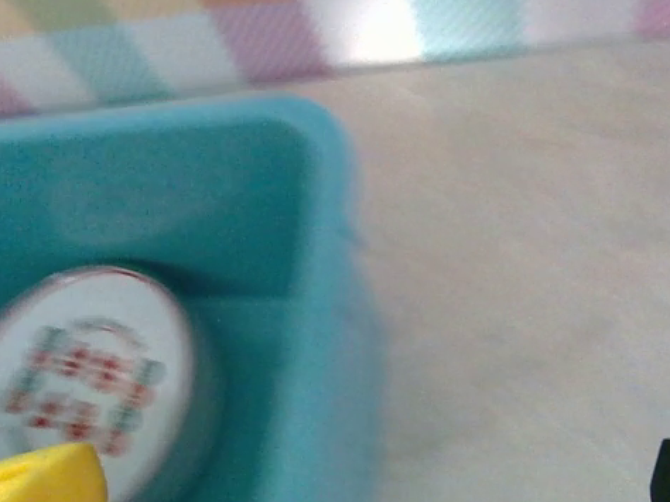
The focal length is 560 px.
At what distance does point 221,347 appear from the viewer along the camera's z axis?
0.400 metres

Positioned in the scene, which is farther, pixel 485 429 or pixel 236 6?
pixel 236 6

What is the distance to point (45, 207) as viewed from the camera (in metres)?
0.329

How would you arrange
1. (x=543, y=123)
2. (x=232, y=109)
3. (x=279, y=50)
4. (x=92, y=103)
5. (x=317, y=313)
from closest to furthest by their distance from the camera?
1. (x=317, y=313)
2. (x=232, y=109)
3. (x=543, y=123)
4. (x=279, y=50)
5. (x=92, y=103)

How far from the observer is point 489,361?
13.84 inches

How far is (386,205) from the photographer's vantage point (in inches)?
16.95

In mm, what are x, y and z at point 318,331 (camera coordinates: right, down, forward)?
(-5, 28, 193)

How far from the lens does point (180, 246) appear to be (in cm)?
35.1

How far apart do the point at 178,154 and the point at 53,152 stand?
67 millimetres

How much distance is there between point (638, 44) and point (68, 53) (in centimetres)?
52.0

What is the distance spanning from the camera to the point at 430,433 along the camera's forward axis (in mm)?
341

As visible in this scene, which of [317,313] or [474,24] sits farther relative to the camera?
[474,24]

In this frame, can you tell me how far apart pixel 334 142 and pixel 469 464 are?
0.213 metres

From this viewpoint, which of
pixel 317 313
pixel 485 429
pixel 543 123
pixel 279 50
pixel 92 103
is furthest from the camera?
pixel 92 103

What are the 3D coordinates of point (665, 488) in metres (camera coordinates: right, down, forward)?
(0.054, 0.039, 0.086)

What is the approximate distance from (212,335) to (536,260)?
0.761 feet

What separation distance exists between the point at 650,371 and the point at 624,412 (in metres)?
0.031

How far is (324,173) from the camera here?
0.737ft

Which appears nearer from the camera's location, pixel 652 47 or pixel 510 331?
pixel 510 331

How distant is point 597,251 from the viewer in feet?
1.199

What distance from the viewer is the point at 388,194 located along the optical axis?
0.435 metres

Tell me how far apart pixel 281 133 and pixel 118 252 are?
7.02 inches

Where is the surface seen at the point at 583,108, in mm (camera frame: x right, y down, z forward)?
(194, -112, 423)
